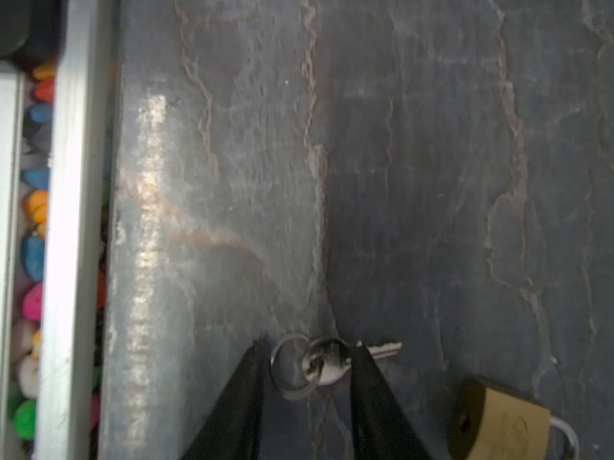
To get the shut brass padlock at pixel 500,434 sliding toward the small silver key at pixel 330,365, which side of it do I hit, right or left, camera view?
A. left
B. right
B
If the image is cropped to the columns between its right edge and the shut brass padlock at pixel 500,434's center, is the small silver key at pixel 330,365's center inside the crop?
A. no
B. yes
A
